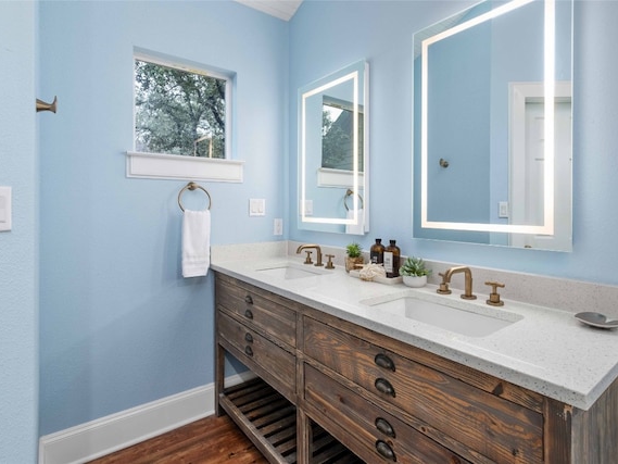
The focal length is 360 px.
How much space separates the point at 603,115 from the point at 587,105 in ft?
0.18

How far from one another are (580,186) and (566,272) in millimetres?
271

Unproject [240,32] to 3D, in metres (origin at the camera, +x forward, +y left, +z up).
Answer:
(2.19, 0.40, 1.19)

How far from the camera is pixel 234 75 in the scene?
2.21 m

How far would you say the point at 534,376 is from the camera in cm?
69

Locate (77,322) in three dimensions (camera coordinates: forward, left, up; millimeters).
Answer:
(1760, 1086, -424)

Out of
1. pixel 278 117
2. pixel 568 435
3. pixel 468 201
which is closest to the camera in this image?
pixel 568 435

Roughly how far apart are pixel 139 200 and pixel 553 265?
1841 millimetres

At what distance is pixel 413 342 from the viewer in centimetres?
92

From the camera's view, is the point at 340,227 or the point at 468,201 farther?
the point at 340,227

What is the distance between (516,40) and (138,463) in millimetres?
2369

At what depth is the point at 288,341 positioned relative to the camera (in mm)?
1465

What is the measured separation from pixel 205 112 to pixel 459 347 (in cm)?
195

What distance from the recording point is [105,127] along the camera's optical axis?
1.80m

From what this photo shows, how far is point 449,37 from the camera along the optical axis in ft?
4.70

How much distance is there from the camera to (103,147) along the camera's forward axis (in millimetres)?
1793

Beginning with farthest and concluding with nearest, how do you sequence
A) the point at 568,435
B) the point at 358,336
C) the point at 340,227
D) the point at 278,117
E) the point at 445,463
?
the point at 278,117 > the point at 340,227 > the point at 358,336 > the point at 445,463 > the point at 568,435

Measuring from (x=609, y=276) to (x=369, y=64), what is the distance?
4.48 ft

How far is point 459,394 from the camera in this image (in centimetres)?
84

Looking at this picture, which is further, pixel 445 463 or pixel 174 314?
pixel 174 314

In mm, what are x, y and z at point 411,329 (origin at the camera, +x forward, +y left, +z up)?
(943, -268, -256)

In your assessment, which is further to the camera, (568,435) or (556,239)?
(556,239)

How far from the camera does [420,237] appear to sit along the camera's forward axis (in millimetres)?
1553
